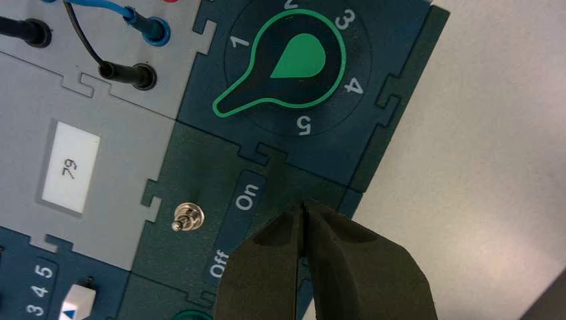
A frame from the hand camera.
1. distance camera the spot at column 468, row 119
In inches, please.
About 9.3 in from the camera.
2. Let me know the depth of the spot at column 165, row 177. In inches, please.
Its depth is about 6.4 in.
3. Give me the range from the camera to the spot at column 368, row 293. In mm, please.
Somewhere near 69 mm.
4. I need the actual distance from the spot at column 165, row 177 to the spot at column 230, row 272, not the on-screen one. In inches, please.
approx 4.2 in
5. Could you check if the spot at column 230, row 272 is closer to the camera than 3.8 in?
yes
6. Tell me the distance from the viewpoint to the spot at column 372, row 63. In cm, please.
Close to 14.6 cm.
